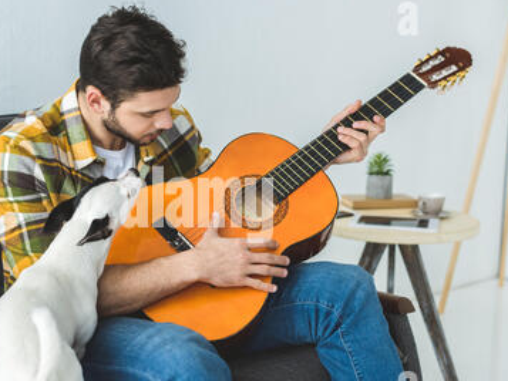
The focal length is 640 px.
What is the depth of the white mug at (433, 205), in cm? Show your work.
Edges: (418, 205), (444, 205)
Actual size ≈ 8.3 cm
Apparent size = 444 - 418 = 26 px
Depth = focal length · actual size / apparent size = 640 · 8.3 / 26 = 204.3 cm
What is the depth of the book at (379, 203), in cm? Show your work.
Edges: (341, 202), (418, 201)
Actual size ≈ 26.0 cm
Apparent size = √((418 - 341)² + (202 - 201)²) = 77 px
Depth = focal length · actual size / apparent size = 640 · 26.0 / 77 = 216.1 cm
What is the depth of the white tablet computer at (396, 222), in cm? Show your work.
Edges: (354, 221), (438, 225)
Actual size ≈ 25.7 cm
Apparent size = √((438 - 354)² + (225 - 221)²) = 84 px
Depth = focal length · actual size / apparent size = 640 · 25.7 / 84 = 195.8 cm
